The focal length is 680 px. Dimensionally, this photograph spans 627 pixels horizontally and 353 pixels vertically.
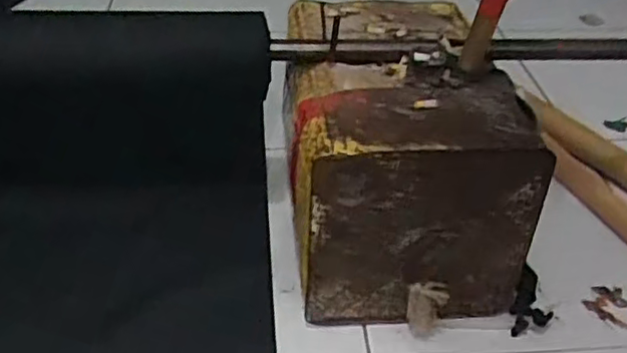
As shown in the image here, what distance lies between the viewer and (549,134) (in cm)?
103.2

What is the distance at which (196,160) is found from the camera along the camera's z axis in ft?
2.907

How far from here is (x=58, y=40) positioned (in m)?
0.784

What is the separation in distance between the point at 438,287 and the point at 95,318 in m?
0.378

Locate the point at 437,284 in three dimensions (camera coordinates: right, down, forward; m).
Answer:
(0.130, 0.113, 0.707)

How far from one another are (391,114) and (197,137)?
29.8 centimetres

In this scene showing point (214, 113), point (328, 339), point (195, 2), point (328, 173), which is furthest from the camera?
point (195, 2)

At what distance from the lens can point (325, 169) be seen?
626mm

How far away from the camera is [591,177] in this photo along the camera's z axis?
1.004 m

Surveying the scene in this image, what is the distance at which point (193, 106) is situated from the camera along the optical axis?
2.739ft

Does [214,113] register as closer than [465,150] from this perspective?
No

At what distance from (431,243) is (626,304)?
29.5cm

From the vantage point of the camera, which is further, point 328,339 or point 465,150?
point 328,339

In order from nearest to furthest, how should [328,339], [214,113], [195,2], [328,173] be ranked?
[328,173] → [328,339] → [214,113] → [195,2]

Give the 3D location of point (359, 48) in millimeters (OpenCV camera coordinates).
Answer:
(52, -145, 768)

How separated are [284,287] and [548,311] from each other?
31.1cm

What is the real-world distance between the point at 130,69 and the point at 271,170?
1.004ft

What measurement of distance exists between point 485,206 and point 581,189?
1.325ft

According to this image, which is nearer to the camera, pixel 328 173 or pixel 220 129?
pixel 328 173

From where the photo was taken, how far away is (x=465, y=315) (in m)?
0.768

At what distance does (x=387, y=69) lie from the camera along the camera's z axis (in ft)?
2.445

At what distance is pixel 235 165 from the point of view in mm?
882

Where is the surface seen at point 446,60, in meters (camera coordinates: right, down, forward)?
(0.141, -0.123, 0.714)
